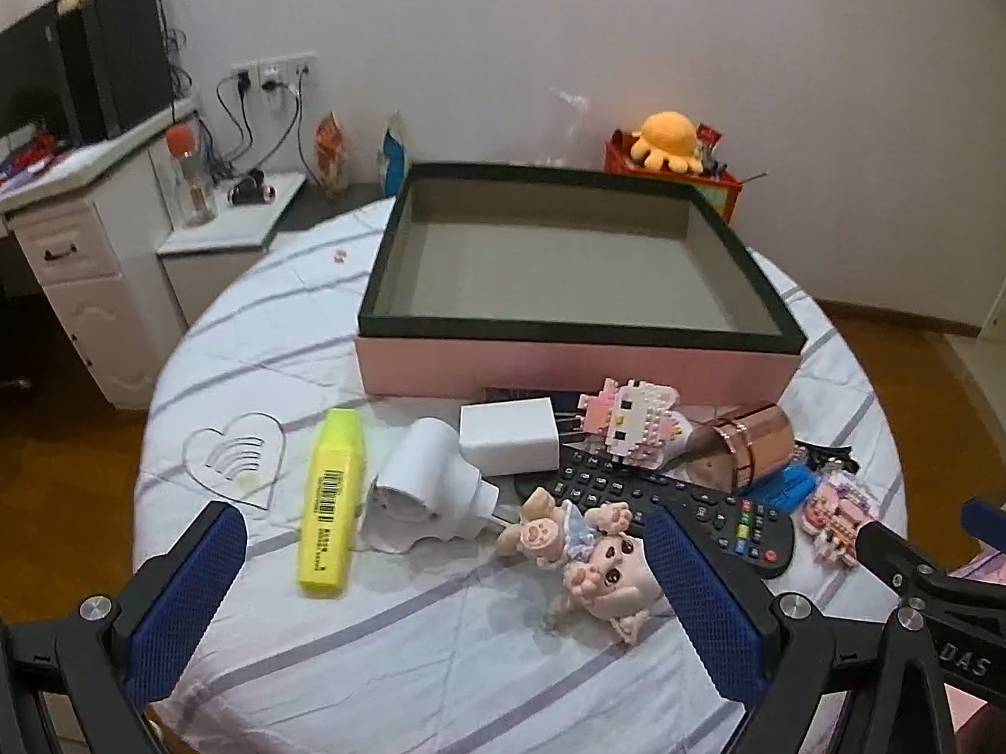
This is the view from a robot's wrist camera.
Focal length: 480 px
Does the remote control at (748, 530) come after or before the image centre in a right-to-left scan?
=> before
Rotate the picture 90 degrees clockwise: which edge, top or bottom, is the remote control now closer to?
=> bottom
